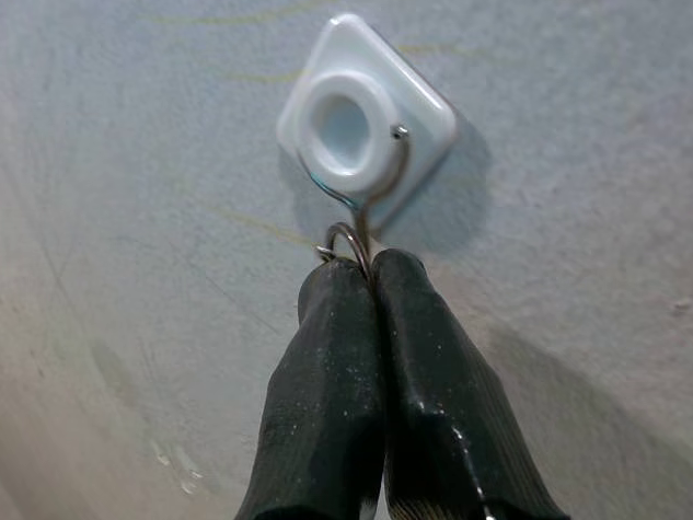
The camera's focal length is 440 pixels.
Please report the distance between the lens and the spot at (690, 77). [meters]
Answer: 0.071 meters
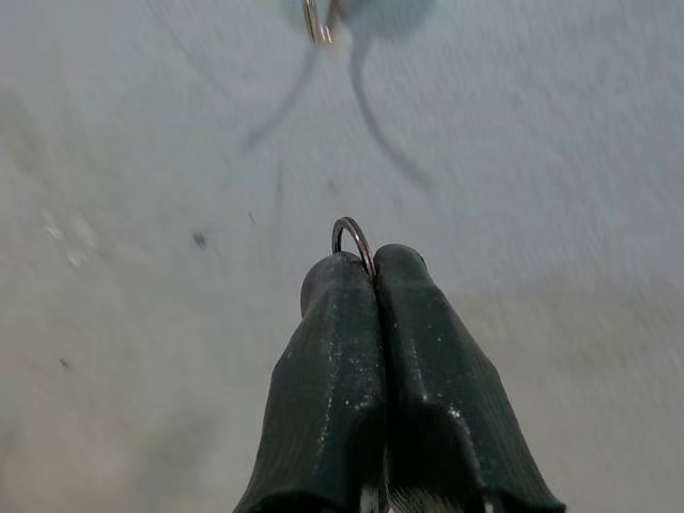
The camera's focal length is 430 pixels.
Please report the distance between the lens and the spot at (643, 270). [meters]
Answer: 0.133 meters
